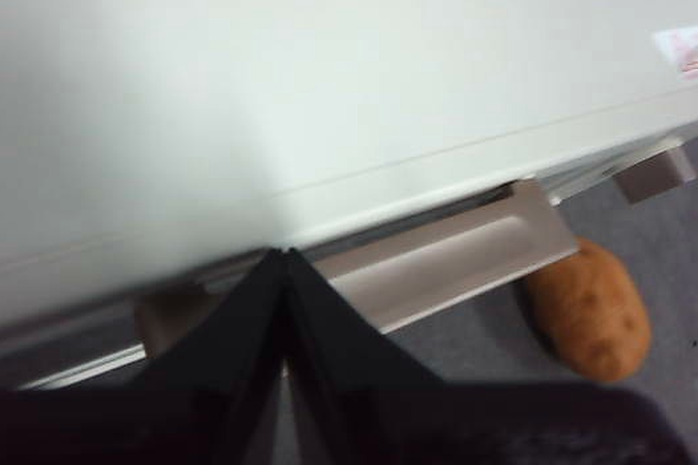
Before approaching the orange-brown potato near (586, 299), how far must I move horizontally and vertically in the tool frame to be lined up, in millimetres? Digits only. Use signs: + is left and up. (-185, -146)
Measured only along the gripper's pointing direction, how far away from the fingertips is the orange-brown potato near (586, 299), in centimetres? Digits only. 21.0
